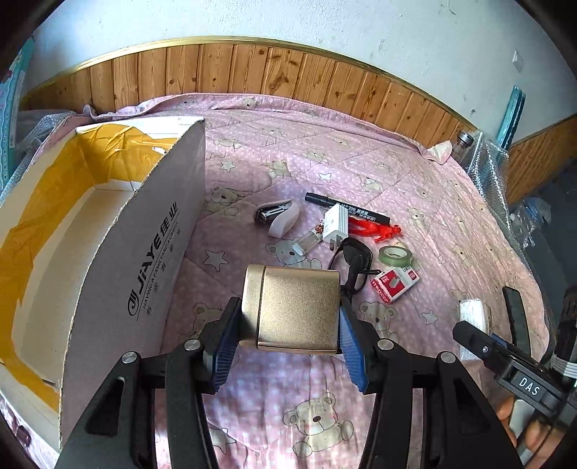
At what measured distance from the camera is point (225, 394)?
0.154 meters

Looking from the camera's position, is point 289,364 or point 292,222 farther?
point 292,222

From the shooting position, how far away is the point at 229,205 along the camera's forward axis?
11.68 inches

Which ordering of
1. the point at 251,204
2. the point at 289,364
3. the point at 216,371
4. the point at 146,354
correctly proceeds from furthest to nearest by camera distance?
the point at 251,204, the point at 289,364, the point at 146,354, the point at 216,371

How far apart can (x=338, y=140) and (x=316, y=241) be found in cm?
37.1

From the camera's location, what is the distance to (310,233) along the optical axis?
0.942 ft

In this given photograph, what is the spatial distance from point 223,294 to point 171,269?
0.190 feet

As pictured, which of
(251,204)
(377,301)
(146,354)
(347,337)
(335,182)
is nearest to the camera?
(347,337)

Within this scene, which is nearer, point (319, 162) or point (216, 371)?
point (216, 371)

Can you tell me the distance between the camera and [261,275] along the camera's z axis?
0.112 metres

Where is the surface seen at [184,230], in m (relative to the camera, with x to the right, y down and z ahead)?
(-0.108, -0.014, 0.213)

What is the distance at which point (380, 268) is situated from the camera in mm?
279

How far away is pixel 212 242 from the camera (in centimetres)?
25.2

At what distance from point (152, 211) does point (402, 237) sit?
1.129 feet

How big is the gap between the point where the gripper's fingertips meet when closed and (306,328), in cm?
3.2

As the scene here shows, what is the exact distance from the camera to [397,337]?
21.8 cm

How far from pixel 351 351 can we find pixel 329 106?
664 mm

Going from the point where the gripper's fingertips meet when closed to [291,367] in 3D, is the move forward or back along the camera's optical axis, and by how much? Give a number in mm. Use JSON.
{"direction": "forward", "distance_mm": 52}

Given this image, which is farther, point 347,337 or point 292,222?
point 292,222

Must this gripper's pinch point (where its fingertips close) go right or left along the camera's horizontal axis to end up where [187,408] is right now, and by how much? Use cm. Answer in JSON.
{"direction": "left", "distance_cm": 2.7}

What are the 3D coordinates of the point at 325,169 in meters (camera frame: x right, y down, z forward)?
(0.070, -0.138, 0.390)

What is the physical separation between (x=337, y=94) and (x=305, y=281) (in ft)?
2.064

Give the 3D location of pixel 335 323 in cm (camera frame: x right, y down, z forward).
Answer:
(2.3, 3.9, 10.2)

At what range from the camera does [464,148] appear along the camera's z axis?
570 millimetres

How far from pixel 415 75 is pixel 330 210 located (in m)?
0.626

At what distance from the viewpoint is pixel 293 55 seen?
42.4 centimetres

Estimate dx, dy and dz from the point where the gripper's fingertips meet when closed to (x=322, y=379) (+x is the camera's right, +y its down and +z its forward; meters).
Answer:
(0.032, 0.092, 0.047)
